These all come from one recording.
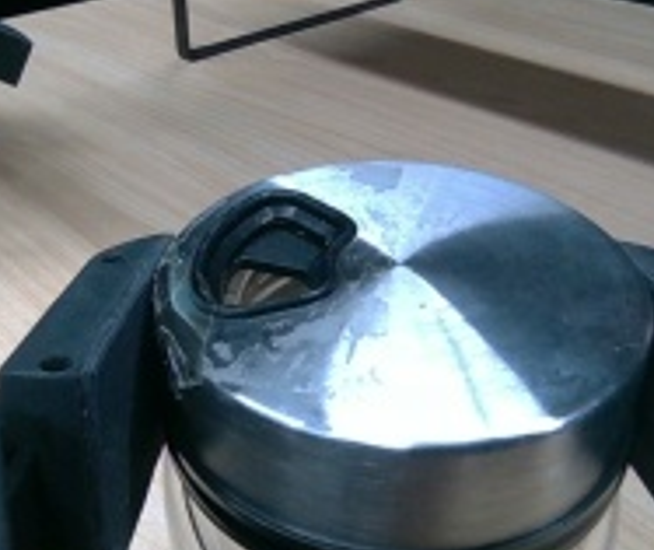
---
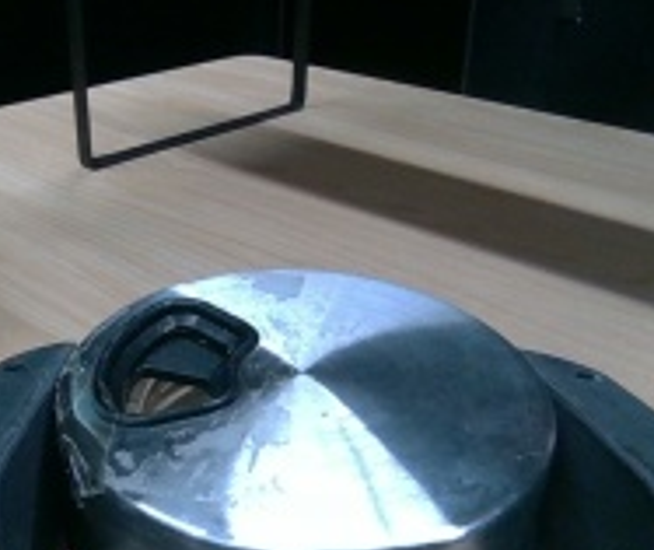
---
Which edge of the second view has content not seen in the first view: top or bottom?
Top.
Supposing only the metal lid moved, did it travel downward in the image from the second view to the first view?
No.
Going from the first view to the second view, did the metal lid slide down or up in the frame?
Down.
